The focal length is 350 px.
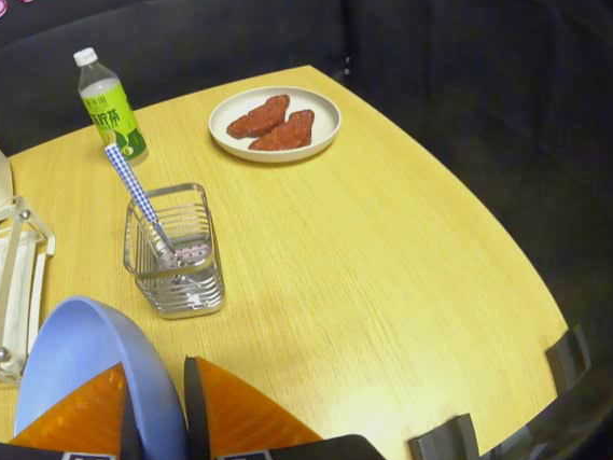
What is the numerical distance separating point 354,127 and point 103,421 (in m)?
0.521

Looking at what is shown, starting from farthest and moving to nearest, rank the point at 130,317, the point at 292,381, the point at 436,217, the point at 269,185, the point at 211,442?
the point at 269,185 → the point at 436,217 → the point at 130,317 → the point at 292,381 → the point at 211,442

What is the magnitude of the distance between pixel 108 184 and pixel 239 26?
51.5 centimetres

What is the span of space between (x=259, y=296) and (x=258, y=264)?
42mm

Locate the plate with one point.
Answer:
[96,357]

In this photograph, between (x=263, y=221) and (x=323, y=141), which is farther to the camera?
(x=323, y=141)

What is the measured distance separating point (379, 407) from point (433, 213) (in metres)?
0.244

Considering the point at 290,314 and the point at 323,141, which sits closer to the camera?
the point at 290,314

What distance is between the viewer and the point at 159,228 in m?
0.310

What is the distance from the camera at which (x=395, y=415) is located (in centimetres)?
25.6

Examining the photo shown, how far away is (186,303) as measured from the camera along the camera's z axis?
0.987 feet

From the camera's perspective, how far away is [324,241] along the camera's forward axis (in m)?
0.379

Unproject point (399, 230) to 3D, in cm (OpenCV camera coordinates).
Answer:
(10.6, 0.1, 38.7)

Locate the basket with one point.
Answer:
(176, 265)

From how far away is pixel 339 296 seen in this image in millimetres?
335

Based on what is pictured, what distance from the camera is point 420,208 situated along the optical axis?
40.6cm

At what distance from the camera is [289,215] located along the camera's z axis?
405 mm

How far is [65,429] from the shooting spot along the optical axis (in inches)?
2.64

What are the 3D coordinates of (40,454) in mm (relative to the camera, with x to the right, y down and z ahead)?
(-53, 64, 49)
